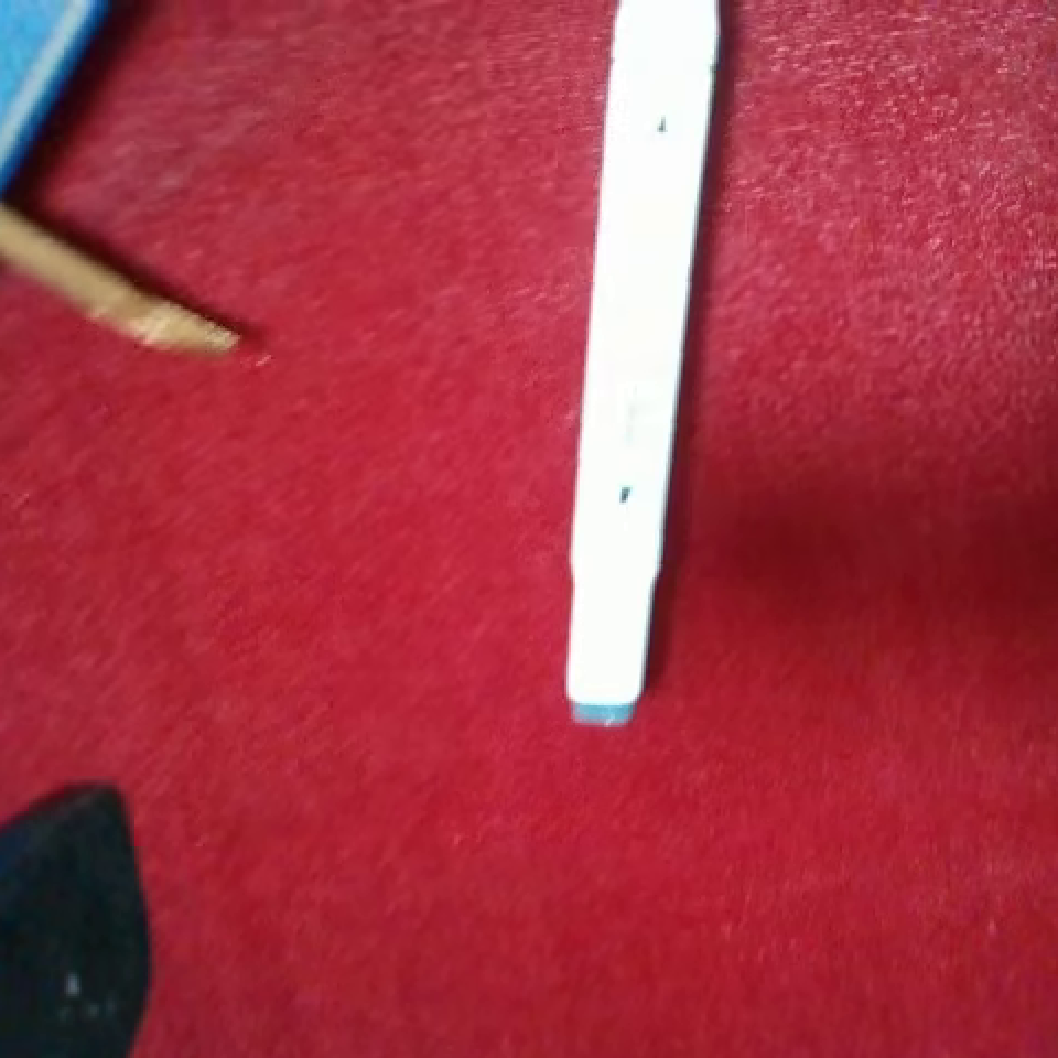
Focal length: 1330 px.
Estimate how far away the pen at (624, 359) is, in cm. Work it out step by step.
Actual size ≈ 1.7 cm
Edges: (586, 355), (682, 365)
Apparent size = √((682 − 586)² + (365 − 355)²) = 97 px
Depth = focal length × actual size ÷ apparent size = 1330 × 1.7 ÷ 97 = 23.3 cm
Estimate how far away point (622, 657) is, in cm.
24.7
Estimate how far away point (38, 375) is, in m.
0.232
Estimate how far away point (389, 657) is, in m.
0.251
